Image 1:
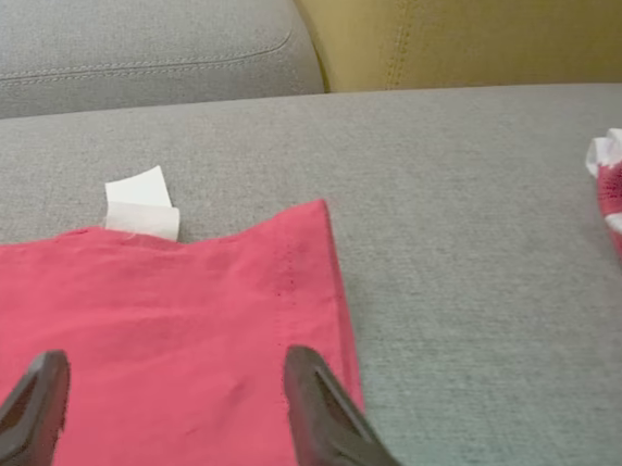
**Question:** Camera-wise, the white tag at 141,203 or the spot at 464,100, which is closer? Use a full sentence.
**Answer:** Of the white tag at 141,203 and the spot at 464,100, the camera is closer to the white tag at 141,203.

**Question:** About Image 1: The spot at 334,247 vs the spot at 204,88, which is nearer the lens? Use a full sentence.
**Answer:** The nearer to the camera, of the spot at 334,247 and the spot at 204,88, is the spot at 334,247.

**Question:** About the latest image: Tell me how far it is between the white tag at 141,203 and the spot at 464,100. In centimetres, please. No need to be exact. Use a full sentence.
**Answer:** A straight line from the white tag at 141,203 to the spot at 464,100 would be 20 cm long.

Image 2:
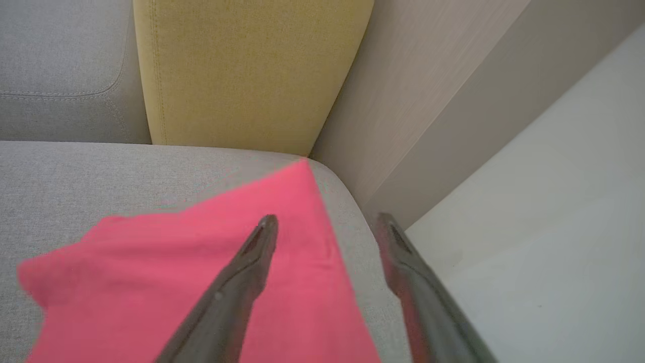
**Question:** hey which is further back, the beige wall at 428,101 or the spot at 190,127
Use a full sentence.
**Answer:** Looking at the beige wall at 428,101 and the spot at 190,127, the one further back is the spot at 190,127.

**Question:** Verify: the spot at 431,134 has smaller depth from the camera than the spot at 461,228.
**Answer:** yes

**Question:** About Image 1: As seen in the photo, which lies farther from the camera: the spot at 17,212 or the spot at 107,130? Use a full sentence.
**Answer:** Between the spot at 17,212 and the spot at 107,130, the object deeper in the scene is the spot at 107,130.

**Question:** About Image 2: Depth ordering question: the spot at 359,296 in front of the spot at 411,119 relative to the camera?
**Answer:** yes

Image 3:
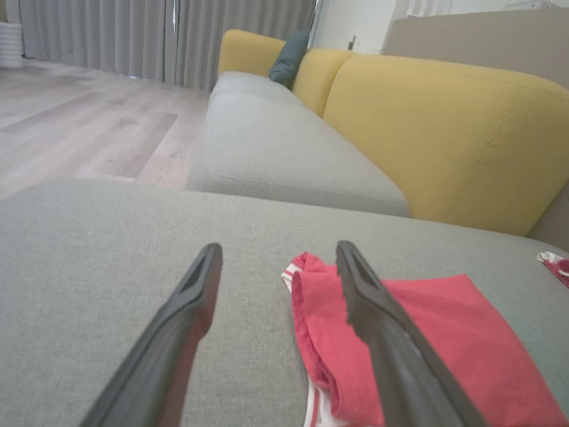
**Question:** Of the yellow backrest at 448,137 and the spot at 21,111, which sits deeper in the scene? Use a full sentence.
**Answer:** From the camera's viewpoint, the farther of the yellow backrest at 448,137 and the spot at 21,111 is the spot at 21,111.

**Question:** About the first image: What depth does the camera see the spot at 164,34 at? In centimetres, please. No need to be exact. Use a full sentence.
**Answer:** The camera's distance to the spot at 164,34 comes out to 48 cm.

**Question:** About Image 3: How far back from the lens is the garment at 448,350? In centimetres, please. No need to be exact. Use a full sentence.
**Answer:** The camera is separated from the garment at 448,350 by 22 cm.

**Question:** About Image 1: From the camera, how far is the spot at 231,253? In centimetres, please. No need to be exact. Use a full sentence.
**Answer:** The estimated depth of the spot at 231,253 from the camera is 19 cm.

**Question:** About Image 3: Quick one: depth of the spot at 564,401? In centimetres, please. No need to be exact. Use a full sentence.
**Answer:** The camera's distance to the spot at 564,401 comes out to 25 cm.

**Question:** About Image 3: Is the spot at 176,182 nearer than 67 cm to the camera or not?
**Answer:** no

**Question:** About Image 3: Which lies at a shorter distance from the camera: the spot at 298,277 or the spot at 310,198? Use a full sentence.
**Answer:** Between the spot at 298,277 and the spot at 310,198, the lens is nearest to the spot at 298,277.

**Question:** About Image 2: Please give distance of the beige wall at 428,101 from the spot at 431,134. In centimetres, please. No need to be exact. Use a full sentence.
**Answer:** A string stretched from the beige wall at 428,101 to the spot at 431,134 would measure 4 cm.

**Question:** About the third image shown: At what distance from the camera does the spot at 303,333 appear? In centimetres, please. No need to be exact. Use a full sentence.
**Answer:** The spot at 303,333 has a depth from the camera of 24 cm.

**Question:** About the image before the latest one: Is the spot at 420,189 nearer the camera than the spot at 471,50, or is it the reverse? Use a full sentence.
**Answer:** The spot at 420,189 and the spot at 471,50 differ in depth, and the closer of them is the spot at 471,50.

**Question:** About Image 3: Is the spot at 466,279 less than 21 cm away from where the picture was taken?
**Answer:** no

